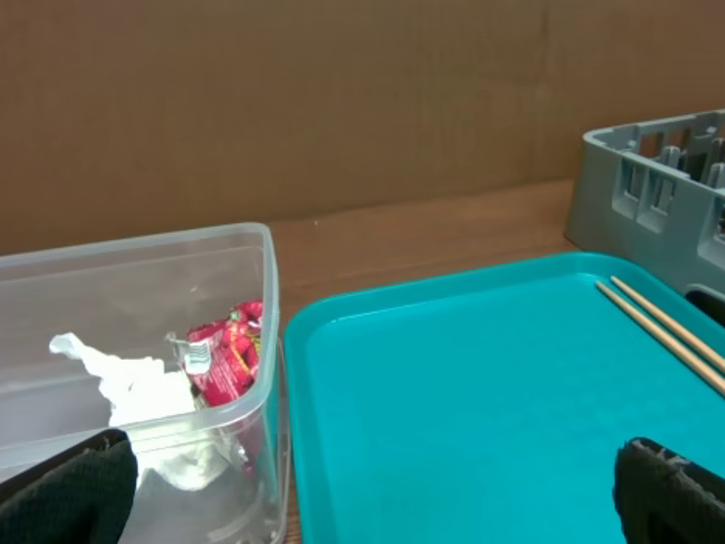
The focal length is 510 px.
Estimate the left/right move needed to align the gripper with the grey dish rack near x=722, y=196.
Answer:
Right by 9.2 inches
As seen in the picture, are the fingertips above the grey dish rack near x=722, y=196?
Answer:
No
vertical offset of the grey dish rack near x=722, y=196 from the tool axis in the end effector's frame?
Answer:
Down by 1.0 inches
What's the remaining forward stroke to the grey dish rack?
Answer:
10.2 inches
